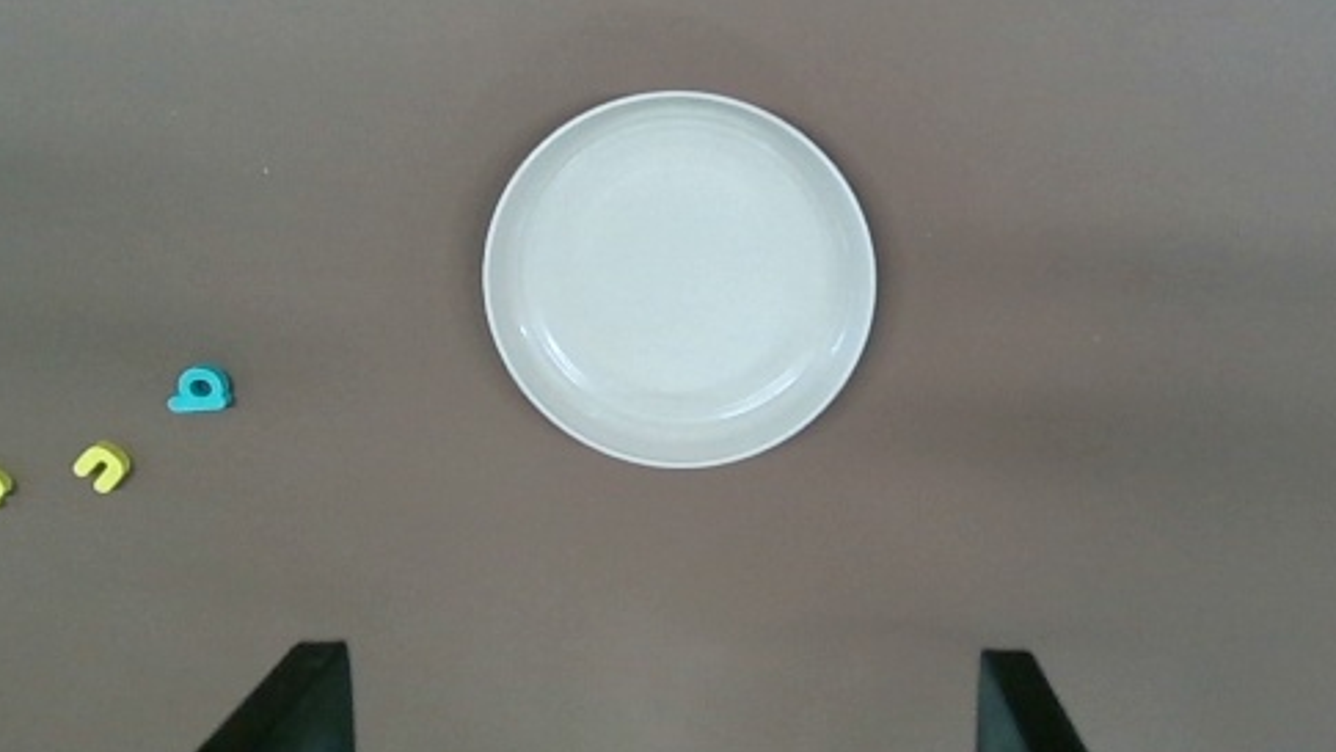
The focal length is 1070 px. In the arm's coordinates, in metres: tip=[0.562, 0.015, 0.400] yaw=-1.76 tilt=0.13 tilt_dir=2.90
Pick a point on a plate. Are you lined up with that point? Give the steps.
Plate: pixel (679, 246)
Where the gripper would land: (721, 212)
Error right in the image ≈ -0.022 m
Error up in the image ≈ -0.017 m
Image right, in the arm's axes = (cos(yaw), sin(yaw)) = (cos(-1.76), sin(-1.76)) = (-0.188, -0.982)
Image up, in the arm's axes = (-sin(yaw), cos(yaw)) = (0.982, -0.188)
Move = error right * image right + error up * image up = -0.022 * (-0.188, -0.982) + (-0.017) * (0.982, -0.188) = (-0.013, 0.025) m
New position = tip + move = (0.562, 0.015) + (-0.013, 0.025) = (0.549, 0.040) m
Distance to move = sqrt((-0.013)^2 + 0.025^2) = 0.028 m
Lined up (within 0.02 m)? 0.028 >= 0.02, so no
